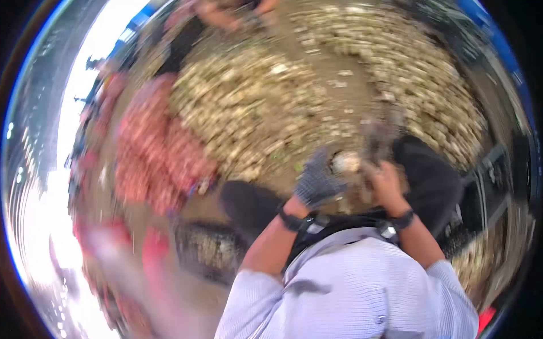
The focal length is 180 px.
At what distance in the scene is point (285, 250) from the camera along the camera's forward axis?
360mm

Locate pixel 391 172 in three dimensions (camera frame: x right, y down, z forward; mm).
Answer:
(249, 3, 302)

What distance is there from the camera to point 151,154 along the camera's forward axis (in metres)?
0.816

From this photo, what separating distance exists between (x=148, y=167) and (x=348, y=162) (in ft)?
3.346

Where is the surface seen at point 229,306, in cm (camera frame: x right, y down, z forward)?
(-7.6, 24.4, 23.5)

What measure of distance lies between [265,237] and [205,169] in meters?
0.606

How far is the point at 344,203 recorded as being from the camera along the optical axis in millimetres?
742

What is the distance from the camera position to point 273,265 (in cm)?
34.4

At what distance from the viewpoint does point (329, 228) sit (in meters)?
0.445

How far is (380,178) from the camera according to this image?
30.9 centimetres

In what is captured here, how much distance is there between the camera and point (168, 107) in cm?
73.7

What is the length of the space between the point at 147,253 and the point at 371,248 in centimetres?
157.8

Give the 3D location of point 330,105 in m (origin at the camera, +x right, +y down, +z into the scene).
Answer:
(0.287, -0.313, 0.781)

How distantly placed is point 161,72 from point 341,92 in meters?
1.207

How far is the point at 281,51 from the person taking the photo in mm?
852

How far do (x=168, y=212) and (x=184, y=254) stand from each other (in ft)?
0.940

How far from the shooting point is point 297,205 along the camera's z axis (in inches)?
12.90

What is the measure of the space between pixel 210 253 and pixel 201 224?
17.6cm
